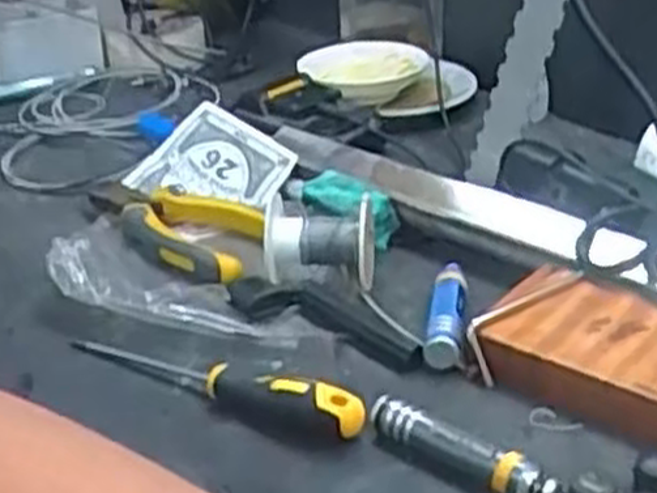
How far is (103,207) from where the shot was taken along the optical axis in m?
0.678

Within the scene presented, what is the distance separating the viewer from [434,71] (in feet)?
2.621

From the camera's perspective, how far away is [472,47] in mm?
910

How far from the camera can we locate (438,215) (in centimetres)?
61.2

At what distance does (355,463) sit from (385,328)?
0.096 metres

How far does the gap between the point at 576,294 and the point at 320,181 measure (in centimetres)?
19.0

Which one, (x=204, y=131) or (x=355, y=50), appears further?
(x=355, y=50)

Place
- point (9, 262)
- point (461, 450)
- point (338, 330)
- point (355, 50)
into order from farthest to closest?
point (355, 50), point (9, 262), point (338, 330), point (461, 450)

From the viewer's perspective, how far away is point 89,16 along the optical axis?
92.1cm

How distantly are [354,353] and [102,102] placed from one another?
414 millimetres

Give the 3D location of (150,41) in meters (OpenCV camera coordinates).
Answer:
(-0.162, -0.187, 0.940)

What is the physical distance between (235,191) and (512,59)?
0.649 ft

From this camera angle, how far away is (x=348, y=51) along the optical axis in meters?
0.855

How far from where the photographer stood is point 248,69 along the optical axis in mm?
921

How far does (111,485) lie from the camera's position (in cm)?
23.0

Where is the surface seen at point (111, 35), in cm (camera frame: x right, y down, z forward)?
(-19.8, -19.2, 94.2)

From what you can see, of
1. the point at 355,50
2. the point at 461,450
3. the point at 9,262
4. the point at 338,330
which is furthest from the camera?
the point at 355,50

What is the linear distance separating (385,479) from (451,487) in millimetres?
28

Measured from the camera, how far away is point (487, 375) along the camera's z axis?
497 mm

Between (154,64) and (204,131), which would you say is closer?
(204,131)

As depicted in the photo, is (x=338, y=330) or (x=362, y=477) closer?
(x=362, y=477)

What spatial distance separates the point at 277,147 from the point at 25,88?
1.014ft

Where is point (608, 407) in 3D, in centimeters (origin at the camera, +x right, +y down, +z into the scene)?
(12.4, 7.1, 45.0)
